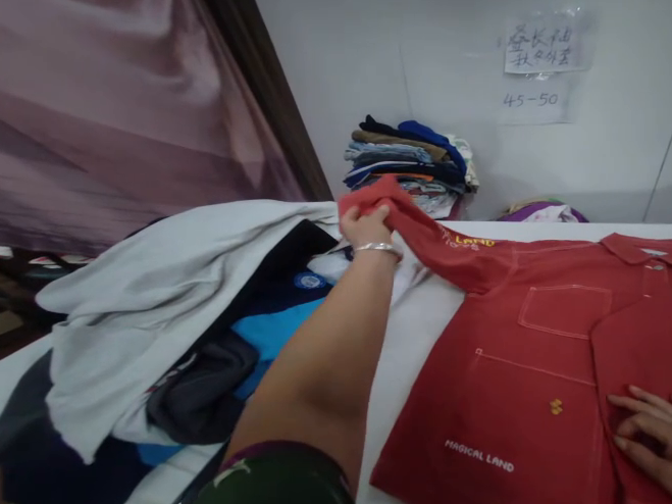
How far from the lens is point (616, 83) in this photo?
845 mm

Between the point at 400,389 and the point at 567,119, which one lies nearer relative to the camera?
the point at 400,389

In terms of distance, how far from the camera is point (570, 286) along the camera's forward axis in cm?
48.6

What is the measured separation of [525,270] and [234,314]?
511 millimetres

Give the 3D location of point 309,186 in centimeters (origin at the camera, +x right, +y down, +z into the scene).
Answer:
(-15.0, -55.8, 221.9)

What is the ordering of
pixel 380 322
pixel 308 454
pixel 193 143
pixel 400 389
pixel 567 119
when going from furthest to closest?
pixel 193 143 → pixel 567 119 → pixel 400 389 → pixel 380 322 → pixel 308 454

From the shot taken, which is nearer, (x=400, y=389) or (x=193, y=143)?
(x=400, y=389)

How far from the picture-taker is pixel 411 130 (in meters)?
1.239

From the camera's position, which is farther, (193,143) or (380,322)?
(193,143)

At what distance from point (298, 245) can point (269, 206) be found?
12.3 cm

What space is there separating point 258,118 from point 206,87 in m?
0.430

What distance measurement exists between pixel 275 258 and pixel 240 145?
1465 mm

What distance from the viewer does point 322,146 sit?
149.1 centimetres

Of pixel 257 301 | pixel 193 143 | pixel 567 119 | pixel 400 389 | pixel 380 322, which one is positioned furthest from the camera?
pixel 193 143

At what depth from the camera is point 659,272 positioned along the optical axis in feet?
1.446

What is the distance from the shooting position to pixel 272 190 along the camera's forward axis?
6.651ft

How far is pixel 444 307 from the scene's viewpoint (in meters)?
0.559

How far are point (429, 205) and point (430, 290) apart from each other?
625mm

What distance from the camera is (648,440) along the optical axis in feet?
0.793

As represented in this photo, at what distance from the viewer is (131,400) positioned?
0.489m

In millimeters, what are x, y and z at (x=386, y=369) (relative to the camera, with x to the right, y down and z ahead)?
(72, 228, 470)

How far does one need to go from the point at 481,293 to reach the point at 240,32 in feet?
6.612

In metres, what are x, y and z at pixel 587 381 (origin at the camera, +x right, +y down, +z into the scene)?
(0.317, 0.230, 0.337)
